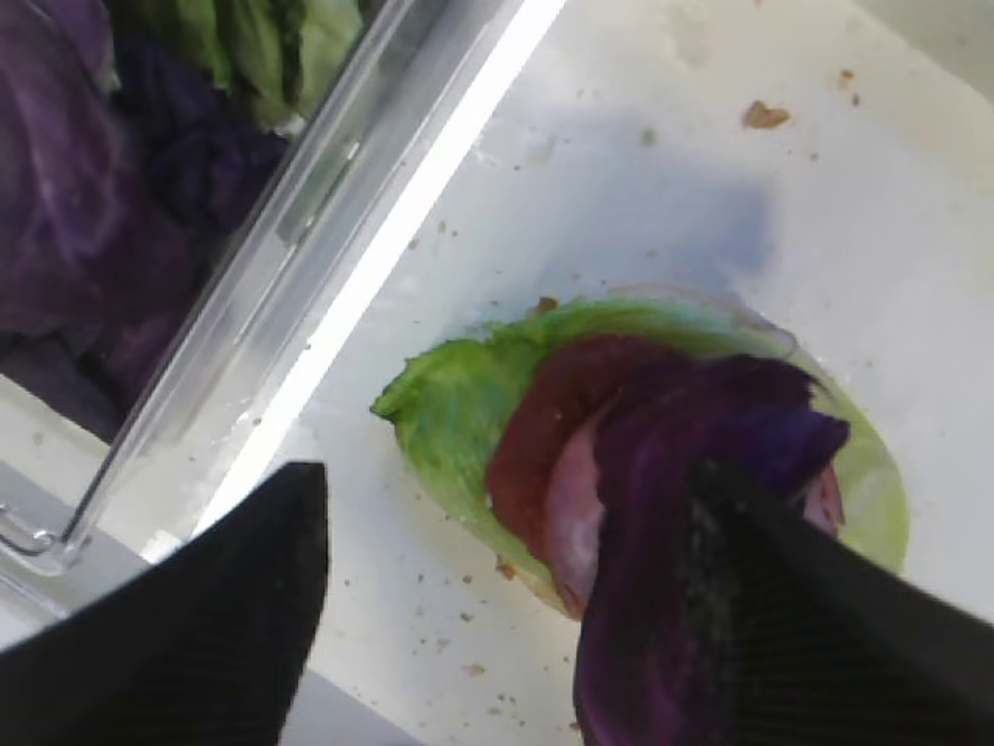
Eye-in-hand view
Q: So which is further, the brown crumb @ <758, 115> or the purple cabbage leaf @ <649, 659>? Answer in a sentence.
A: My answer is the brown crumb.
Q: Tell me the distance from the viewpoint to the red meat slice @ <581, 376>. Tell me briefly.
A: Close to 0.175 m.
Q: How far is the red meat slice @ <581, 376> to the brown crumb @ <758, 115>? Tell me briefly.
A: Estimated: 0.077 m.
